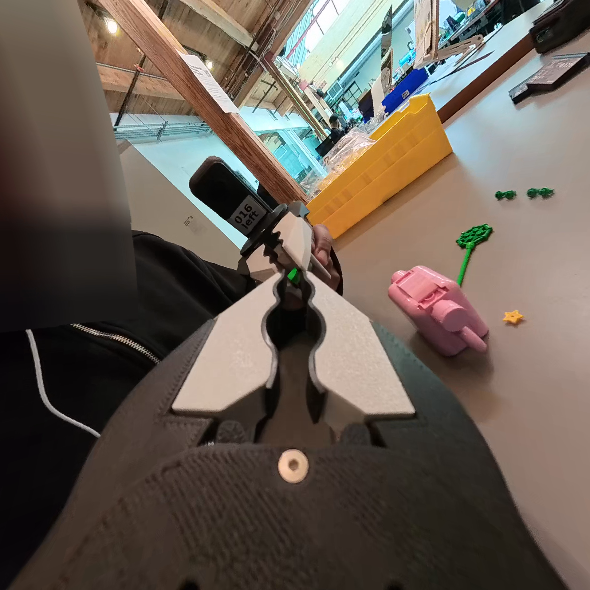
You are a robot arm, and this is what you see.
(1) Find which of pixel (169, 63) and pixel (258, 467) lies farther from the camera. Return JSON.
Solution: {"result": "pixel (169, 63)"}
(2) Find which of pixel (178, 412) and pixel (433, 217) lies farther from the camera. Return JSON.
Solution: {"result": "pixel (433, 217)"}
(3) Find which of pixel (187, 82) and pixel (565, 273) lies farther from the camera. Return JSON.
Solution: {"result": "pixel (187, 82)"}
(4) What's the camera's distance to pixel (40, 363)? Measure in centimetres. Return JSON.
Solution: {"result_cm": 20.6}
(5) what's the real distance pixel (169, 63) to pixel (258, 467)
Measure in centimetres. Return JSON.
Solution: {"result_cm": 230.5}
